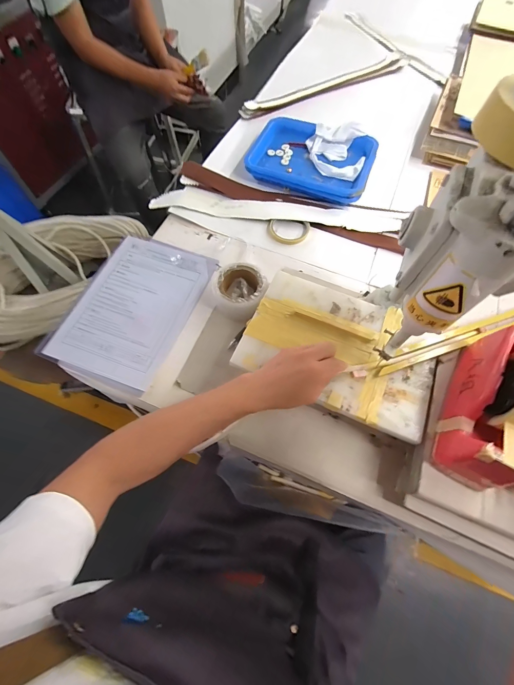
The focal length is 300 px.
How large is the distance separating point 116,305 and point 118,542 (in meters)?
0.41

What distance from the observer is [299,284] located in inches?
20.57

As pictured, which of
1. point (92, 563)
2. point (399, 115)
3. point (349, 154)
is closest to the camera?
point (92, 563)

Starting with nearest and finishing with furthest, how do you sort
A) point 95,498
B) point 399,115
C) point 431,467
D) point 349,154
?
1. point 95,498
2. point 431,467
3. point 349,154
4. point 399,115

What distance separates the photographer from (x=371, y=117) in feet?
2.75

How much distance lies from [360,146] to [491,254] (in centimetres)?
63.0

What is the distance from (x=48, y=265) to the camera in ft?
2.81

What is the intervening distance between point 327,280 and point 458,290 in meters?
0.35

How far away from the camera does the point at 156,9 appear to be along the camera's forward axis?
1181 mm

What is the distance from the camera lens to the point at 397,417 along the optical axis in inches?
16.86

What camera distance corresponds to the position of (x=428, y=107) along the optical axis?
2.717 feet

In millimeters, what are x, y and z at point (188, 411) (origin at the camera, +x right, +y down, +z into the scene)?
(-90, 91, 389)

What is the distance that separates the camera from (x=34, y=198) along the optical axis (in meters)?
1.43

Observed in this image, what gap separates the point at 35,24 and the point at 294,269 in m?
1.54

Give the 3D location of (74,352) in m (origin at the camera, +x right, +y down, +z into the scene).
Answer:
(-0.319, 0.017, 0.518)

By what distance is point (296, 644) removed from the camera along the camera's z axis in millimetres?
423

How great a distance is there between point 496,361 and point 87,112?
1412mm

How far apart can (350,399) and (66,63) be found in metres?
1.42

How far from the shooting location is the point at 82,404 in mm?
1182

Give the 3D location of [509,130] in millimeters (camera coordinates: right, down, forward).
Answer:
(216, -181, 254)

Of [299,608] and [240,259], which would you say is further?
[240,259]

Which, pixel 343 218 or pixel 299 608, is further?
pixel 343 218

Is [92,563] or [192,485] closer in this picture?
[92,563]
